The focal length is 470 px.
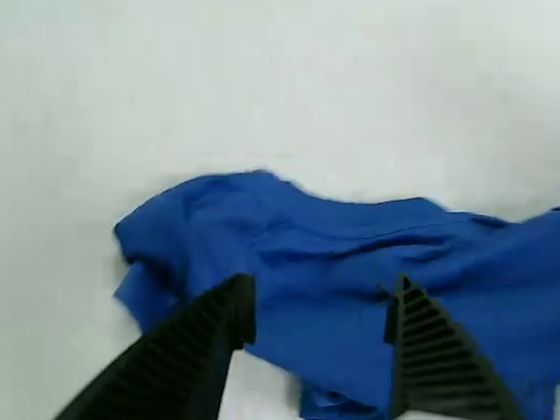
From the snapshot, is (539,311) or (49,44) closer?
(539,311)

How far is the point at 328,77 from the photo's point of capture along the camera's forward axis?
0.971 feet

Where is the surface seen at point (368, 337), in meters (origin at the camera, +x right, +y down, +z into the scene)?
(0.049, 0.070, 0.257)

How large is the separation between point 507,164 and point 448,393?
21.8cm

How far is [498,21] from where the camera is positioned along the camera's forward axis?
28.3cm

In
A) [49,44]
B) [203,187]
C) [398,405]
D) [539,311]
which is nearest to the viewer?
[398,405]

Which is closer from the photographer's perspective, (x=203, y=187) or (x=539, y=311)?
(x=539, y=311)

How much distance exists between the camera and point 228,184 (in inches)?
11.45

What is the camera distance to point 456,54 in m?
0.284

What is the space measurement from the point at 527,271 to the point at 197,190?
190 millimetres

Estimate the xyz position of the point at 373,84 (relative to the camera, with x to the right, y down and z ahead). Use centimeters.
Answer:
(5.7, -7.7, 29.1)

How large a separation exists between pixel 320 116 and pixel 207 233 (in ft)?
0.329

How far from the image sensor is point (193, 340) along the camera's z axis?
4.05 inches

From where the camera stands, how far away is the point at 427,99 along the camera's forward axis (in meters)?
0.284

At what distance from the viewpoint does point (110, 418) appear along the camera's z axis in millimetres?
80

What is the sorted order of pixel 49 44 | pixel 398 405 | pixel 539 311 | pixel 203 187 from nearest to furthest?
pixel 398 405
pixel 539 311
pixel 203 187
pixel 49 44

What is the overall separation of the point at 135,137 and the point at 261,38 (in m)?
0.106

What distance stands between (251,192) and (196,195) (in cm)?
3.4

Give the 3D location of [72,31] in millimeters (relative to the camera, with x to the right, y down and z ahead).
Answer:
(-148, -127, 338)

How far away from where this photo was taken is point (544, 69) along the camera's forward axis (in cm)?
27.3

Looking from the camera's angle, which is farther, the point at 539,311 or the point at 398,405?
the point at 539,311

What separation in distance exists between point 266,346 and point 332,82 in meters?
0.165

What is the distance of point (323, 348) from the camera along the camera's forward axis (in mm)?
258
